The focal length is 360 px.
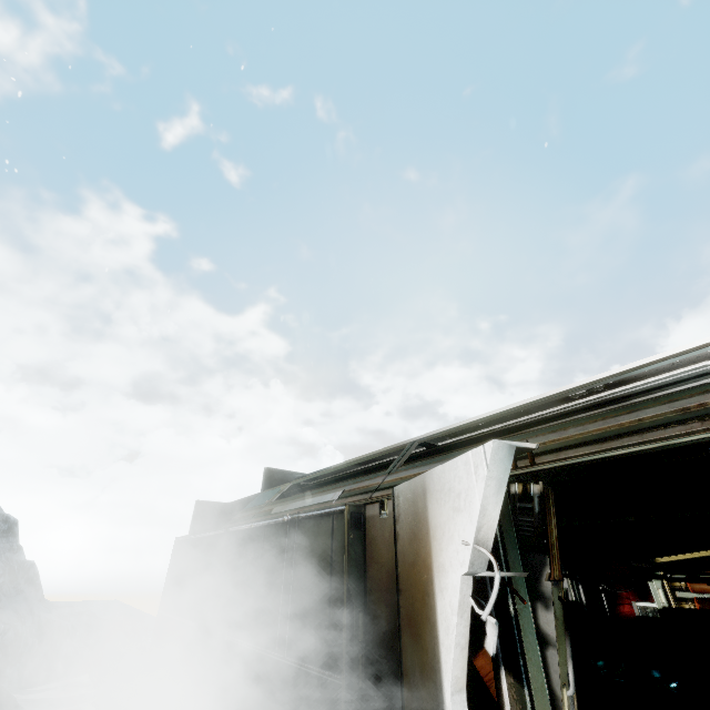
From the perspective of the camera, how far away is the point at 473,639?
88.7 inches

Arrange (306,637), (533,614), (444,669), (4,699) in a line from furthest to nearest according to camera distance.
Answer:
(4,699)
(306,637)
(533,614)
(444,669)

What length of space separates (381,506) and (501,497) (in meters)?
1.99

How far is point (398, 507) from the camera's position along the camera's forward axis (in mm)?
3033

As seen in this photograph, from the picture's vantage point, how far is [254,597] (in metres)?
4.84

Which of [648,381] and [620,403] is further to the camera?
[620,403]

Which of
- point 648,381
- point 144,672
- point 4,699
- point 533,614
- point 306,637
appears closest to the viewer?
point 533,614

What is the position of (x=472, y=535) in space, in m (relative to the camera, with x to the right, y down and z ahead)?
(0.68, 1.04, 2.05)

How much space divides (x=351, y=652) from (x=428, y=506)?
1920 mm

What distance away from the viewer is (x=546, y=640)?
2.31 m

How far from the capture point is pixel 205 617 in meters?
5.89

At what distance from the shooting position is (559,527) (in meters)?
8.60

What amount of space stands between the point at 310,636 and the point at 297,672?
1.23 feet

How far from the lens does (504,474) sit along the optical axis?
2.03 metres

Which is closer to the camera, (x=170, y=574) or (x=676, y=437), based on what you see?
(x=676, y=437)

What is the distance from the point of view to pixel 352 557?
3.70 m

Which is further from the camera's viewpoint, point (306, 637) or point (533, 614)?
point (306, 637)

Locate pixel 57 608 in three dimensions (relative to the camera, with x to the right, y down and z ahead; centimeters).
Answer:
(-931, 792, 1109)

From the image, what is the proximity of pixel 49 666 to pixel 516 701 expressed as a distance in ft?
39.2

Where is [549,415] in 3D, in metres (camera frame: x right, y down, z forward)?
(2.25, 0.70, 4.10)

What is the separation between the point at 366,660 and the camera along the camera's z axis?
3.33 metres

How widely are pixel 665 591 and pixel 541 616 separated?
826cm

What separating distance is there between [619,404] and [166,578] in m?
9.74
